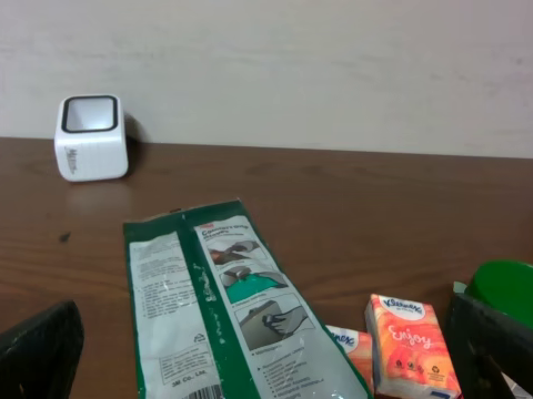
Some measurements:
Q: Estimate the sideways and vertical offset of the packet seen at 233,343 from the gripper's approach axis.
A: left: 1.7 cm and down: 12.6 cm
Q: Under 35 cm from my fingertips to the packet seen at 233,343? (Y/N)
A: Y
